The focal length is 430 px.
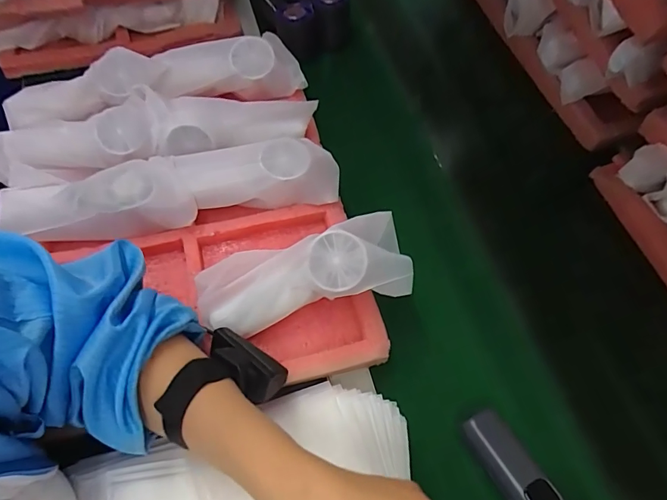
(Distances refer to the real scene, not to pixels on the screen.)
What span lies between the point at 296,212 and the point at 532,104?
430mm

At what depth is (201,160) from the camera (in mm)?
446

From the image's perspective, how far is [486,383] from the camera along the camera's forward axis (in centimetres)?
65.8

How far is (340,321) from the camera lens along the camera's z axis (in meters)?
0.422

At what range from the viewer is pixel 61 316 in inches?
10.60

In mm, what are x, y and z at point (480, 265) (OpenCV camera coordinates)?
(212, 25, 647)

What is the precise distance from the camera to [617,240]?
607mm

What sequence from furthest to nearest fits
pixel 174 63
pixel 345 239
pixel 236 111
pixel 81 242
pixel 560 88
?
pixel 560 88 → pixel 174 63 → pixel 236 111 → pixel 81 242 → pixel 345 239

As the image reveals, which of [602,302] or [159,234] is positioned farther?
[602,302]

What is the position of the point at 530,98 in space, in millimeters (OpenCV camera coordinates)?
(291, -223, 684)

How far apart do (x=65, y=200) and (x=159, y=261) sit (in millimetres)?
105

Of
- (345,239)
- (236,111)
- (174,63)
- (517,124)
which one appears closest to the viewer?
(345,239)

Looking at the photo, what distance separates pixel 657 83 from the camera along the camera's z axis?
20.88 inches

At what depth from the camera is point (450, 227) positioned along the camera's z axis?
610 millimetres

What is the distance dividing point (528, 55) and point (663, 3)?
18.4 cm

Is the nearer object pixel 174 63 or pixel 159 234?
pixel 159 234

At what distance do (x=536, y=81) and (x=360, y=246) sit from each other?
0.449 meters

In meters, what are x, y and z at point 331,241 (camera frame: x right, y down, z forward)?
(-0.003, -0.006, 0.379)

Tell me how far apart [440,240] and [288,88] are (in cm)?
28.3

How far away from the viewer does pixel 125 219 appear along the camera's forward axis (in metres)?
0.416

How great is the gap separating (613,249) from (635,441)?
27.2cm

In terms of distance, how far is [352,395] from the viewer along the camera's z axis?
0.385 m

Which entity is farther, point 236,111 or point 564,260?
point 564,260
